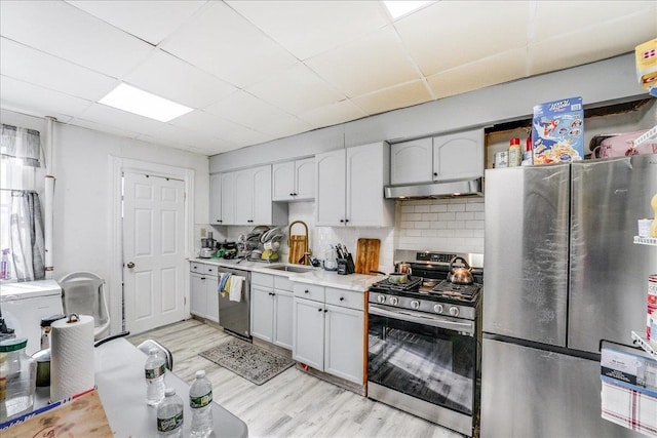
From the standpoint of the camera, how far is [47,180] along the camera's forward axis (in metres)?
2.97

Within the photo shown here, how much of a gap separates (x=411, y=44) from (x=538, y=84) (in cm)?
109

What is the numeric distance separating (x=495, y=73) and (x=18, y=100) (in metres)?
4.02

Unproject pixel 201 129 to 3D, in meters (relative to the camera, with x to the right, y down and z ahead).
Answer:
(-1.48, -1.04, 3.31)

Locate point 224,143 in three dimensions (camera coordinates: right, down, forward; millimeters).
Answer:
(-1416, -1032, 3861)

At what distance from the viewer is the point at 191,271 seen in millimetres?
4277

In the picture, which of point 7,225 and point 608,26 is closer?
point 608,26

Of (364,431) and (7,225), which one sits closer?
(364,431)

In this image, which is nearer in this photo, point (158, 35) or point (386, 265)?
point (158, 35)

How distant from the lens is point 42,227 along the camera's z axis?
297 centimetres

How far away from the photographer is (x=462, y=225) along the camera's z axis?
103 inches

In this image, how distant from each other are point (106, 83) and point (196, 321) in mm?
3264

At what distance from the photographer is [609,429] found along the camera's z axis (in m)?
1.51

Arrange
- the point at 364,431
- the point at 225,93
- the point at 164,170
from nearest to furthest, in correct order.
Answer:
the point at 364,431 < the point at 225,93 < the point at 164,170

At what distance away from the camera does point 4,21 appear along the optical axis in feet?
5.08

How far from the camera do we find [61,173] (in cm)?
314

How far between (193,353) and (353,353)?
75.0 inches

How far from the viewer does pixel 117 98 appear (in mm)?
2533

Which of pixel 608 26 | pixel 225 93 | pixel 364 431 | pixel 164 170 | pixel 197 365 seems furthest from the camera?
pixel 164 170

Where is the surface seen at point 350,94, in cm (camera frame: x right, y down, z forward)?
(19, -107, 244)

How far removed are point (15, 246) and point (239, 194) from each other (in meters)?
2.33

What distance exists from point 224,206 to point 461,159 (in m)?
3.37

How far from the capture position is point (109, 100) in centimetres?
255
